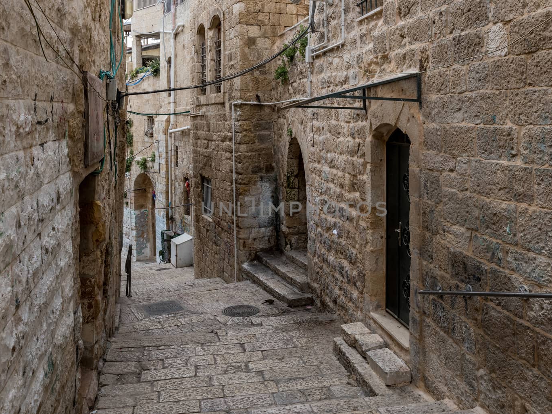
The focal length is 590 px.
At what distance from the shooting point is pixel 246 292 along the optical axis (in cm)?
927

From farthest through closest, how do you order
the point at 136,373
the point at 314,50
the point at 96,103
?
the point at 314,50 > the point at 136,373 > the point at 96,103

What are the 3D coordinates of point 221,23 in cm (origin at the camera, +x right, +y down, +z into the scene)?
(-101, -338, 1081)

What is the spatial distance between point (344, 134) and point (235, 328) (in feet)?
9.04

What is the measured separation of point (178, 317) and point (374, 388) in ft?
11.8

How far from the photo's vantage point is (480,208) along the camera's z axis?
3940 mm

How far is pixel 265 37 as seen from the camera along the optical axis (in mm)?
10048

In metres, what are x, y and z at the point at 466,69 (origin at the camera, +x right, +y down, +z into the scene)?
(1.32, -0.95, 4.03)

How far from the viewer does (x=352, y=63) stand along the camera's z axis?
20.9ft

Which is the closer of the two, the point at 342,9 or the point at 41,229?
the point at 41,229

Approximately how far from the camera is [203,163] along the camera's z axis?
12236mm

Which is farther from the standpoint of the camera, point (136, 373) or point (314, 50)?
point (314, 50)

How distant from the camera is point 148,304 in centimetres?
906

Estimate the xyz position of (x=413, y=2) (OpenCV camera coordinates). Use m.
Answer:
(1.14, -1.70, 4.82)

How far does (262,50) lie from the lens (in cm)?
1001

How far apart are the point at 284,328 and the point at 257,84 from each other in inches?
179

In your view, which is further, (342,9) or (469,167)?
(342,9)

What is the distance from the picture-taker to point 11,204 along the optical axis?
2.47m

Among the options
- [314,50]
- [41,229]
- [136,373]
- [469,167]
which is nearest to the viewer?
[41,229]

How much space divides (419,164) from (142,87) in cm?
1625

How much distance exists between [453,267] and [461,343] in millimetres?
552

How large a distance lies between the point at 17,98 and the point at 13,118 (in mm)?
114

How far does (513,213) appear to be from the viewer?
3559 millimetres
